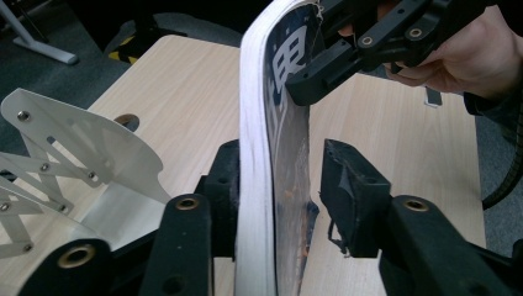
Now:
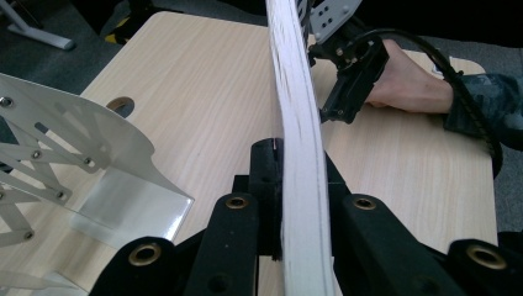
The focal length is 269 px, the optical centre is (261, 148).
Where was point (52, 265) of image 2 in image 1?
hidden
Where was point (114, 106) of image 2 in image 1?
[119, 122]
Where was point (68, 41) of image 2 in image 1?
[72, 56]
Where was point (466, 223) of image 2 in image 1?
hidden
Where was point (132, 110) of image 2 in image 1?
[137, 127]
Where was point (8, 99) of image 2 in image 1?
[25, 113]
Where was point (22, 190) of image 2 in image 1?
[28, 202]
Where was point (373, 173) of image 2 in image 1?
hidden
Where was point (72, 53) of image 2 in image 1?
[74, 68]
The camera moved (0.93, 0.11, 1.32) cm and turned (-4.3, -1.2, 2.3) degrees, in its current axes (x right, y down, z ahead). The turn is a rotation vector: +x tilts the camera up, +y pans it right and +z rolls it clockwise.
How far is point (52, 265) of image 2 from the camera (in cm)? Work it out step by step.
In image 1: hidden, so can't triangulate
Depth by eye: about 30.5 cm
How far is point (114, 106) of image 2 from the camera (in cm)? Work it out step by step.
In image 1: (119, 122)
Lens distortion: small
Without the rotation = (119, 122) rotated by (4.3, 1.2, -2.3) degrees = (124, 107)
Disparity in x = 124 - 114 = 10 px
Pixels from centre = 124 - 261 = -137 px
Depth = (focal length * move right - pixels from centre * move ahead) / disparity = (269 * 0.93 - (-137) * 1.32) / 10 = (250.17 - (-180.84)) / 10 = 431.01 / 10 = 43.1 cm
